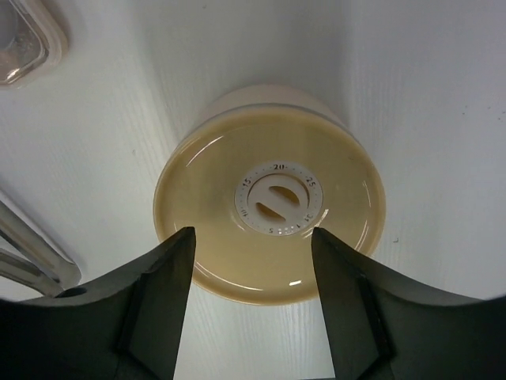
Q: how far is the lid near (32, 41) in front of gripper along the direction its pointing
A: Close to 83 mm.
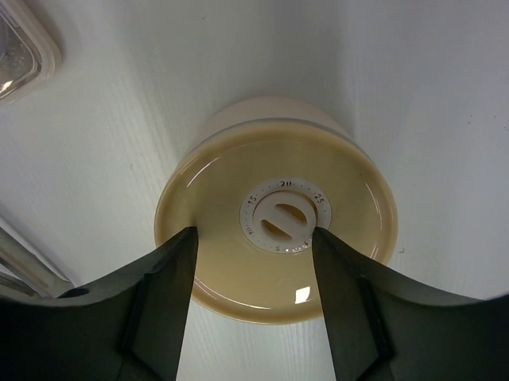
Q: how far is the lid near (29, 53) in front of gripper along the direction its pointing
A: Close to 71 mm.
